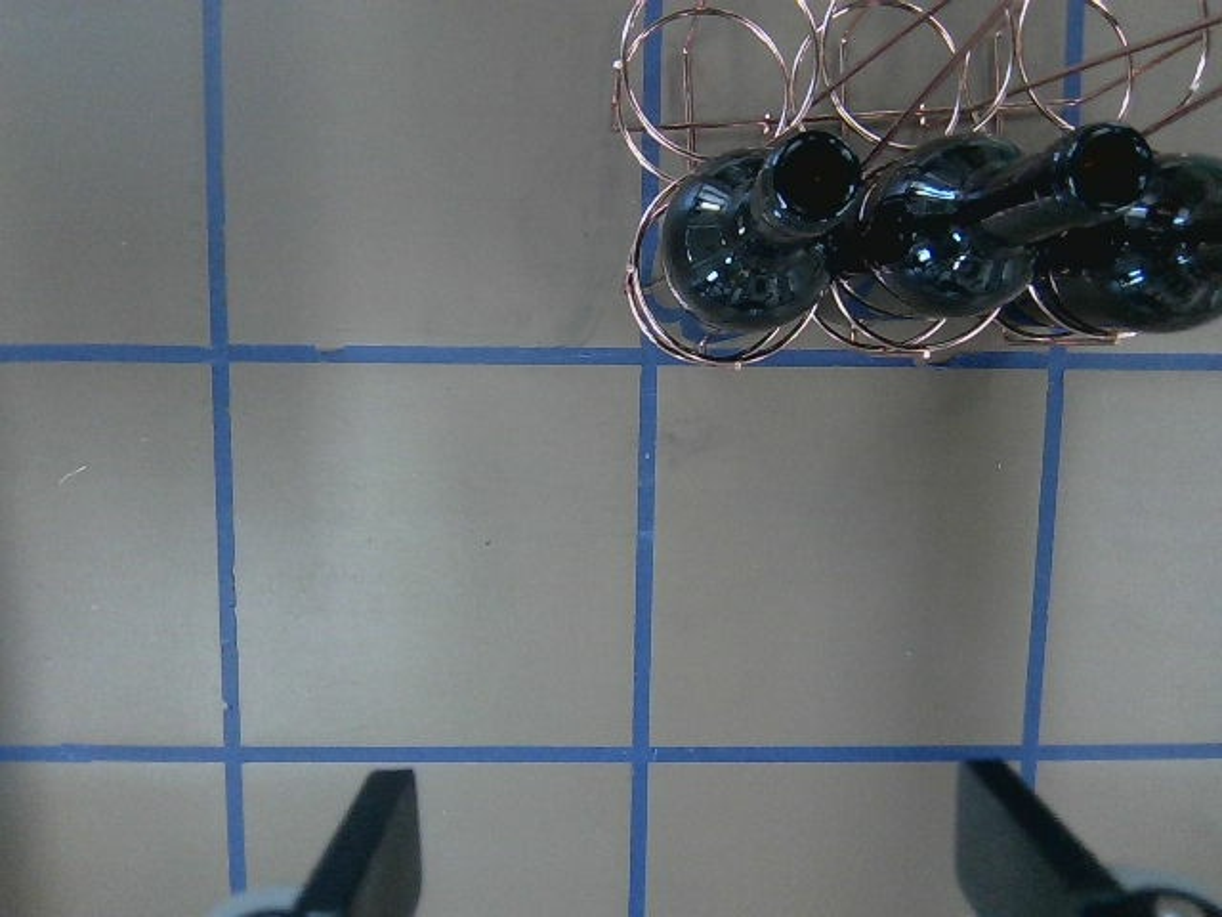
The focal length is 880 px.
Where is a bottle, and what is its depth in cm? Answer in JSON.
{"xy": [753, 258], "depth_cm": 31.4}
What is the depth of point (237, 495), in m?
0.51
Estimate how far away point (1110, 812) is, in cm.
54.7
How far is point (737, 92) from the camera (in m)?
0.49
